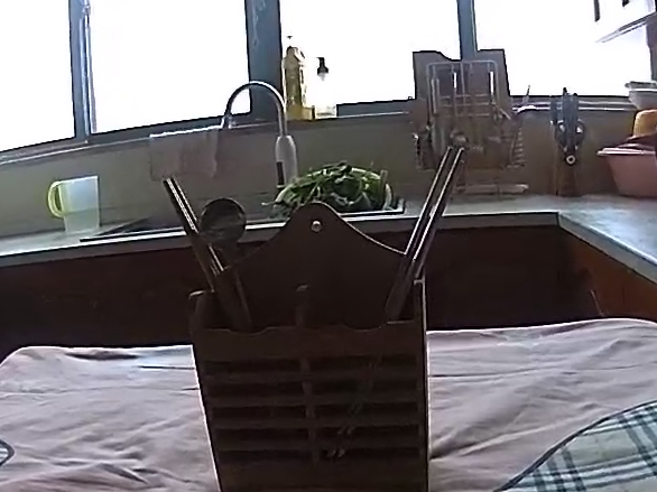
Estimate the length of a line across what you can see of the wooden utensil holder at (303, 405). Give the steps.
Physical span ≈ 14.2 cm
Edge pixels: (202, 398), (426, 389)
Span in pixels = √((426 - 202)² + (398 - 389)²) = 224 px
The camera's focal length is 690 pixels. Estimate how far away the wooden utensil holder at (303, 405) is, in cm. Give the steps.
Depth = focal length · physical span / span in pixels = 690 · 14.2 / 224 = 43.7 cm
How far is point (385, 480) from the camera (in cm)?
44.1
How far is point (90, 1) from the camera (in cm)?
204.7
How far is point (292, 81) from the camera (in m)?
1.926
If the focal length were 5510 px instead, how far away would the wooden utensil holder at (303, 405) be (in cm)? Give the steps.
Depth = focal length · physical span / span in pixels = 5510 · 14.2 / 224 = 349.3 cm
